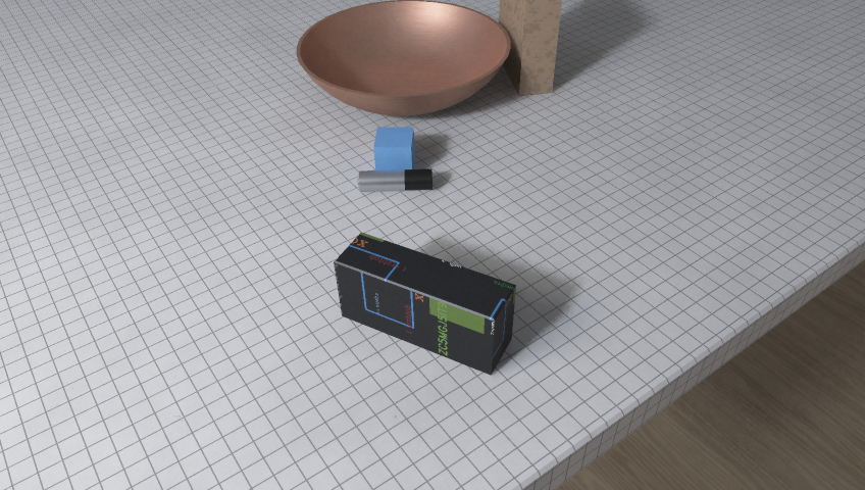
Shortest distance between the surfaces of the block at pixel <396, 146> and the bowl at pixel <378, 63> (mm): 20
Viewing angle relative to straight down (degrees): 48
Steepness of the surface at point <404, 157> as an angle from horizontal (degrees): 90
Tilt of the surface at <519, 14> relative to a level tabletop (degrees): 90
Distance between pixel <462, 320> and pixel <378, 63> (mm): 337
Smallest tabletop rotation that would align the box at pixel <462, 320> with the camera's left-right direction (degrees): 28
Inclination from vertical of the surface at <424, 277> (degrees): 90
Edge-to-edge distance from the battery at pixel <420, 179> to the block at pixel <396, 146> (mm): 5
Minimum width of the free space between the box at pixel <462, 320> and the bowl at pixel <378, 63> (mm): 148
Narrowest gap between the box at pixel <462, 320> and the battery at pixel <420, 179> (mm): 88
